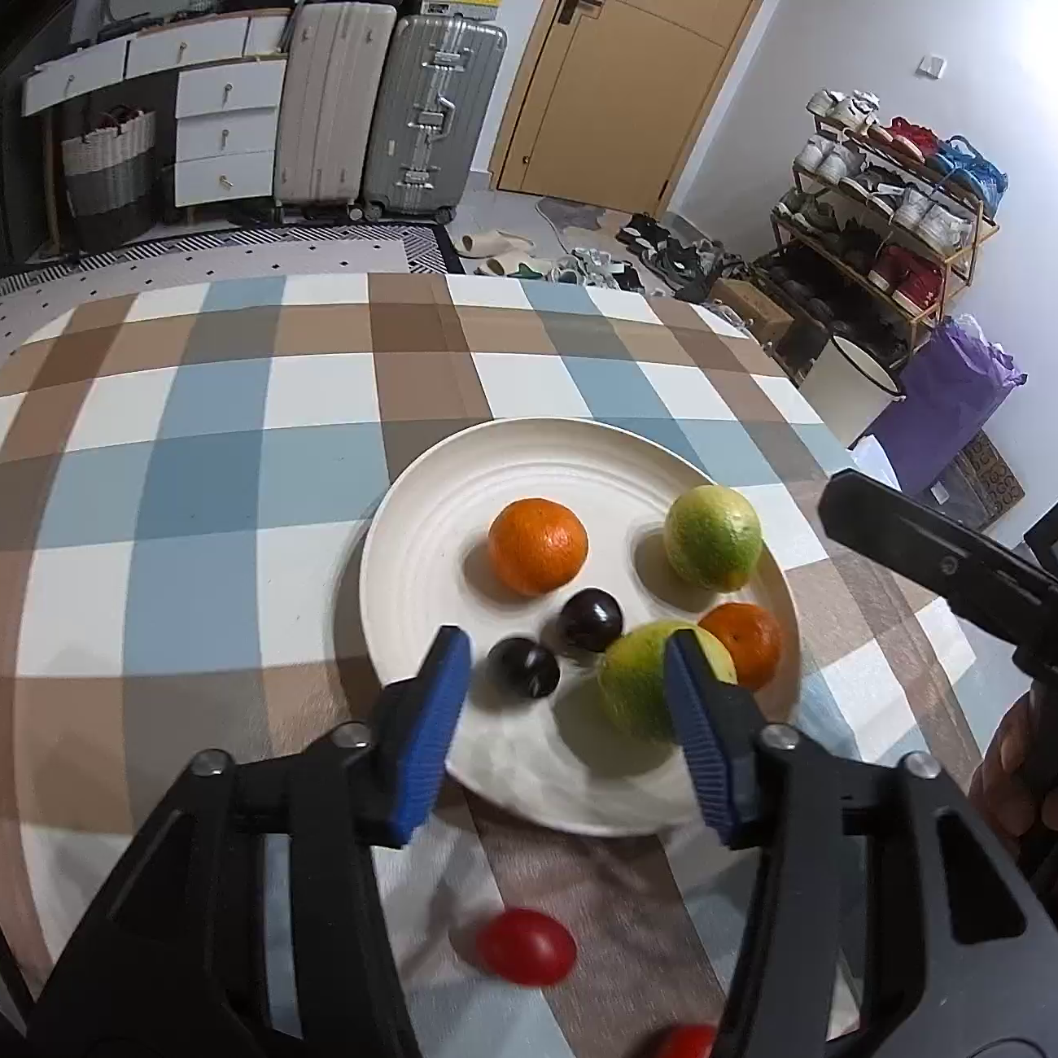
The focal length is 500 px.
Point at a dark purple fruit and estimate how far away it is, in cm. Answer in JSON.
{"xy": [591, 622], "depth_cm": 19.2}
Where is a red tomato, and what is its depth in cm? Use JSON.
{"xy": [519, 931], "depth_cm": 11.1}
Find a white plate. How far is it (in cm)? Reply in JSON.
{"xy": [550, 762], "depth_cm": 17.0}
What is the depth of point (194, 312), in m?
0.26
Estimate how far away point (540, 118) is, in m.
1.64
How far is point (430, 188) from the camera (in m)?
1.34
